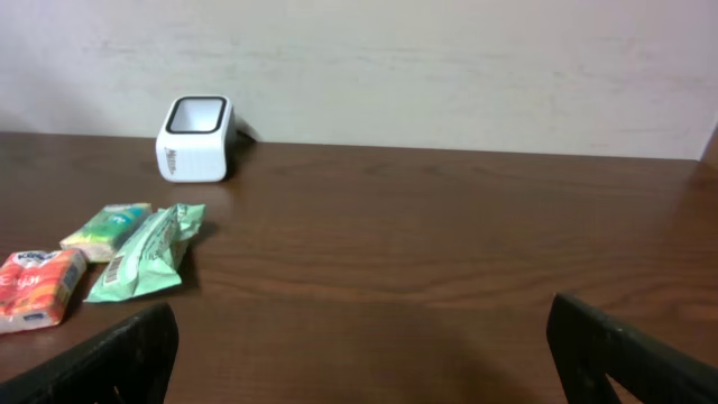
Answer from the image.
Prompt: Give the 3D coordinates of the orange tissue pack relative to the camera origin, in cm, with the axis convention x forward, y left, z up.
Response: (29.6, 25.8, -6.1)

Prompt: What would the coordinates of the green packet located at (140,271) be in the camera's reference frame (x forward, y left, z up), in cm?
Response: (29.8, 17.7, -5.8)

